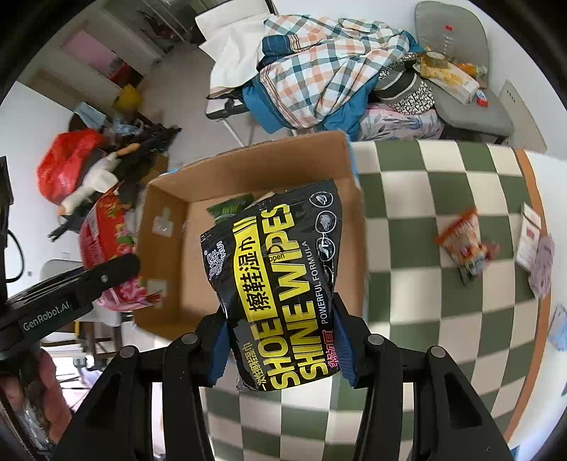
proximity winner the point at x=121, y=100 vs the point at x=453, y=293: point at x=453, y=293
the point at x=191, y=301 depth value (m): 0.36
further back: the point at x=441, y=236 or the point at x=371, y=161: point at x=371, y=161
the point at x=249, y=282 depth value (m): 0.10
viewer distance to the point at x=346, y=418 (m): 0.24
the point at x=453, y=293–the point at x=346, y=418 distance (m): 0.25
